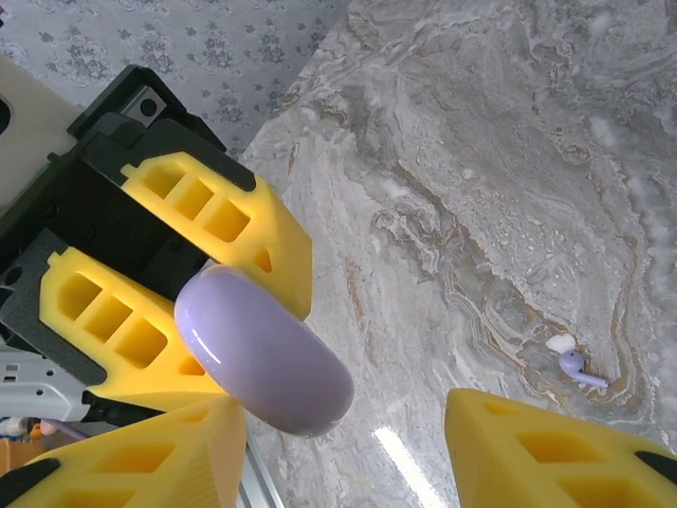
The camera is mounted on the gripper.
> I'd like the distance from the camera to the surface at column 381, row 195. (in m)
roughly 0.459 m
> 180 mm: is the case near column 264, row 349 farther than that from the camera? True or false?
false
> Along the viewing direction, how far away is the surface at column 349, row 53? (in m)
roughly 0.575 m
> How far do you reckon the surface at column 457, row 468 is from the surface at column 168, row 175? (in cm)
roughly 10.7 cm
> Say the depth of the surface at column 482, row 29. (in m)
roughly 0.446 m
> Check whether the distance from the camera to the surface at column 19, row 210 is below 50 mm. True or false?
false
